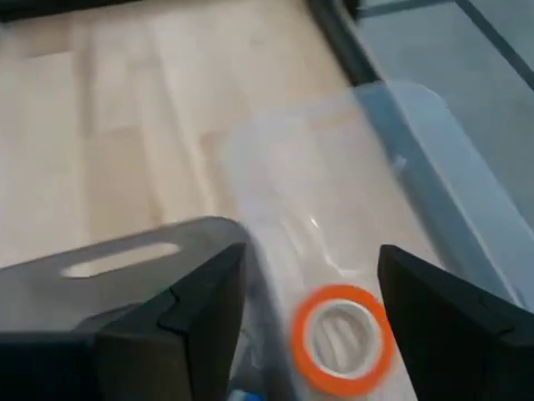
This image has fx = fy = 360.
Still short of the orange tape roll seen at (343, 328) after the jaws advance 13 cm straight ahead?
nope
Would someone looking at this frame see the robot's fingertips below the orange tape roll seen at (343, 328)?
nope
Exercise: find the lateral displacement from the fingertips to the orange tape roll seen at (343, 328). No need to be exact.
3 cm to the right
